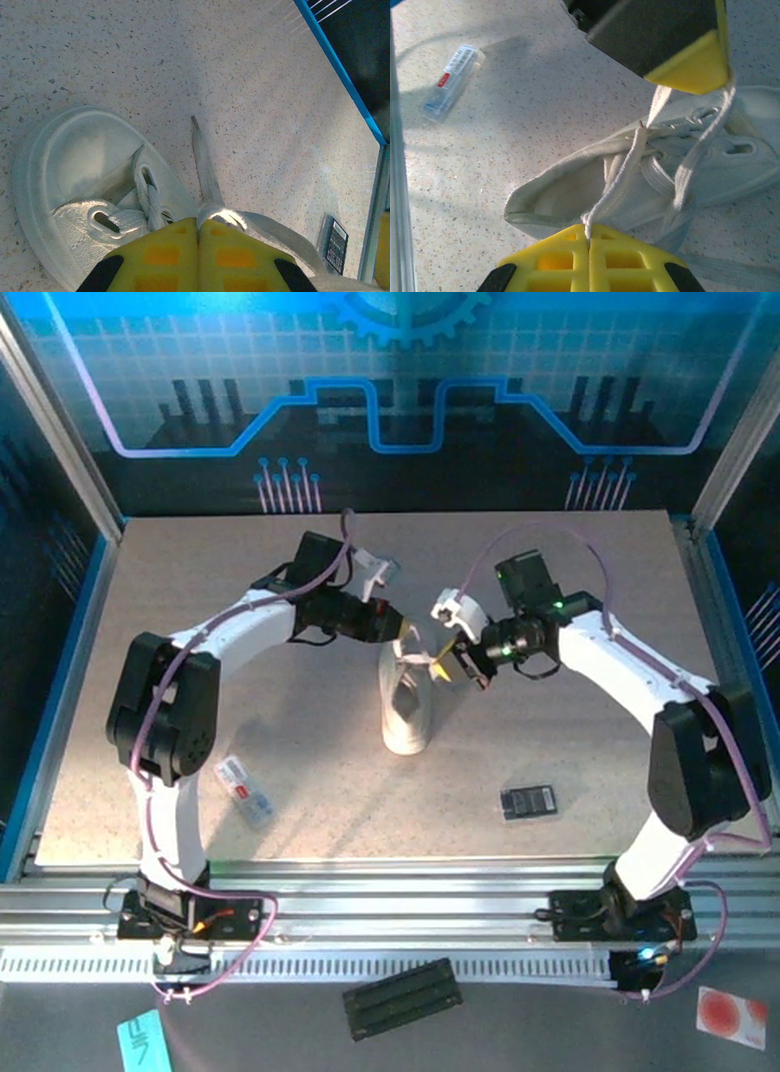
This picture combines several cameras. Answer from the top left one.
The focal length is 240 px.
Between pixel [133, 142] and pixel [60, 171], which is further from where the shot was taken? pixel [133, 142]
Distance of pixel [117, 190] from camera < 10 in? yes
Estimate depth: pixel [153, 26]. approximately 10.1 in
Could you estimate how much farther pixel [234, 136] is from the camera than pixel [180, 206]? approximately 4.6 in
From this vantage point, how far off is pixel [163, 172]? approximately 6.5 in
